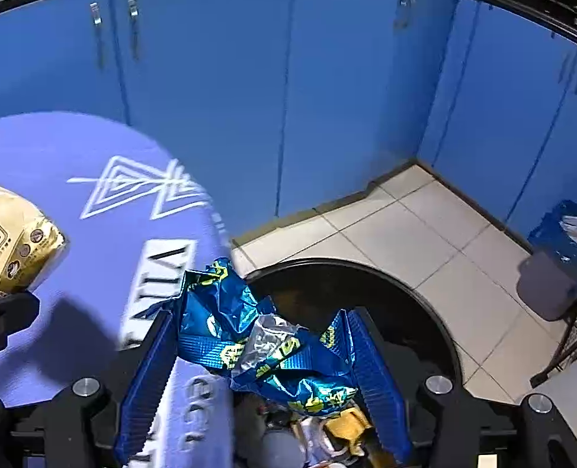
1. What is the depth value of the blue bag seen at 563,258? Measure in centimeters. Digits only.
80.0
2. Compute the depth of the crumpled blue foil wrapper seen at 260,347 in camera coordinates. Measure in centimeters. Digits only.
11.6
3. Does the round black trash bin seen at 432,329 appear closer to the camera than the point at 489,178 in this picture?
yes
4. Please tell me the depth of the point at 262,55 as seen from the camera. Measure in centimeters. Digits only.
68.6
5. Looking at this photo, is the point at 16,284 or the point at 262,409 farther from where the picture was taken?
point at 262,409
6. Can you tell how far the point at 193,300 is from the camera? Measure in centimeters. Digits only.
12.0
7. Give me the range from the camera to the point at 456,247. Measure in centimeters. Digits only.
113.0
